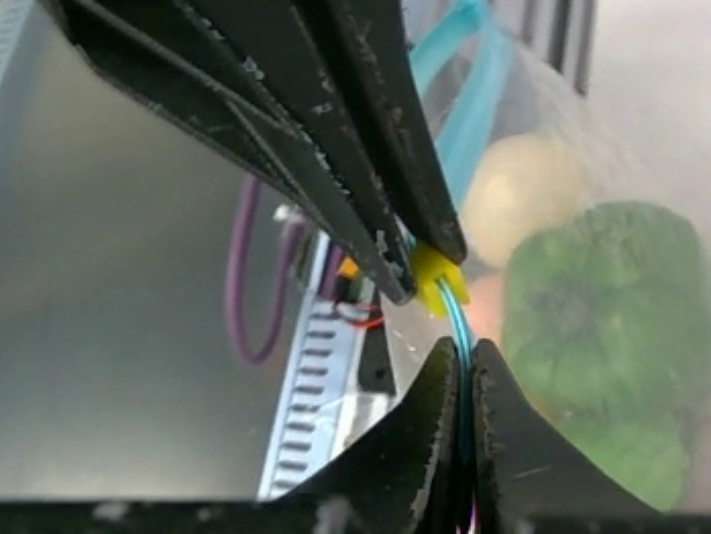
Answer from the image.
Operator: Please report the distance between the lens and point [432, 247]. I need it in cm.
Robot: 15.8 cm
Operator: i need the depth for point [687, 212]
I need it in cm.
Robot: 40.2 cm
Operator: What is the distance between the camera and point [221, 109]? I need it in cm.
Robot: 16.1 cm
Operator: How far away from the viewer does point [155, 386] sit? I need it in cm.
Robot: 51.8 cm
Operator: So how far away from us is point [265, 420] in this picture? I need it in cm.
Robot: 47.0 cm
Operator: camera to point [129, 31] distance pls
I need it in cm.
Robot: 14.0 cm
